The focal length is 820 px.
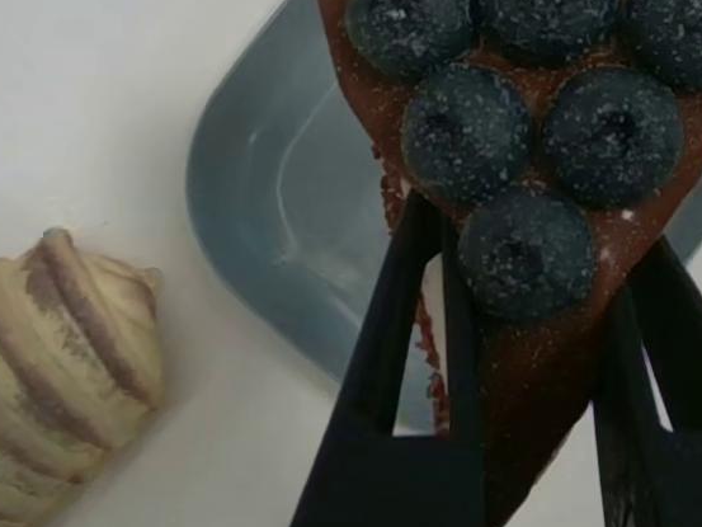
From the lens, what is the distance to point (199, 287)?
0.26 meters

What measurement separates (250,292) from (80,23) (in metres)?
0.11

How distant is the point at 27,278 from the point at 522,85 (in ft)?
0.59

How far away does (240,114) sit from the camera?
0.796ft

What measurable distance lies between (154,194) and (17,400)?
0.07 meters

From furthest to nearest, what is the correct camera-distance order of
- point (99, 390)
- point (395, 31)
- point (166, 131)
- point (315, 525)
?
1. point (166, 131)
2. point (99, 390)
3. point (395, 31)
4. point (315, 525)

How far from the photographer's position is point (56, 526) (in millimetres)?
267

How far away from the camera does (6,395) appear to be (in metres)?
0.23

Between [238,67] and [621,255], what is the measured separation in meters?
0.17

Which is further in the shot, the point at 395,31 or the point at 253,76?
the point at 253,76

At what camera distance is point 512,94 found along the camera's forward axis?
0.09m

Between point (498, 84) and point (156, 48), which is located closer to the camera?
point (498, 84)

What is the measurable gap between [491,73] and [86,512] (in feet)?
0.73

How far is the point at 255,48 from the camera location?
235 mm

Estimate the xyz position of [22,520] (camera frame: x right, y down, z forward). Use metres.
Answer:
(-0.089, 0.070, 0.241)

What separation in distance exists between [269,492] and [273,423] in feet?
0.07

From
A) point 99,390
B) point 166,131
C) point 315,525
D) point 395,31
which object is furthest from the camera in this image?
point 166,131

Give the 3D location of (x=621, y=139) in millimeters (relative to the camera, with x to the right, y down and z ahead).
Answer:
(28, -13, 82)

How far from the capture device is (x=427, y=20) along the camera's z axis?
0.287 feet

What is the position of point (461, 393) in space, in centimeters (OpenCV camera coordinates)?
(1.1, 1.2, 7.9)

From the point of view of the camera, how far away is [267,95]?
0.806 ft

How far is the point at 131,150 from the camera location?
0.875 feet

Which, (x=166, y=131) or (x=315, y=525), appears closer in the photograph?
(x=315, y=525)
